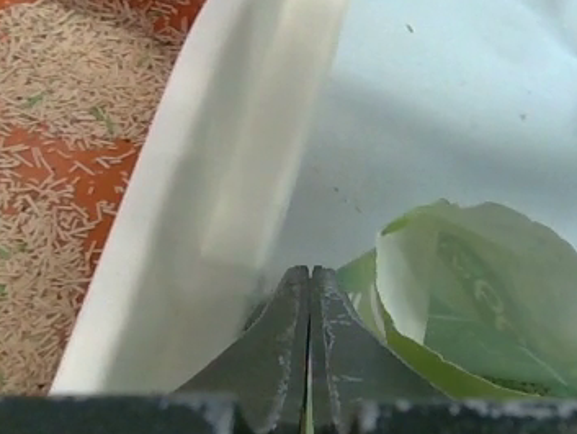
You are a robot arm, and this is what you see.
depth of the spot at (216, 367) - 3.7 in.
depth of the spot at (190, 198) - 7.4 in.
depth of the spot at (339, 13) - 9.8 in.
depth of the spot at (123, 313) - 6.3 in.
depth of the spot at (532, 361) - 4.8 in.
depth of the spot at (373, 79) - 14.6 in.
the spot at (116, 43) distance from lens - 13.6 in.
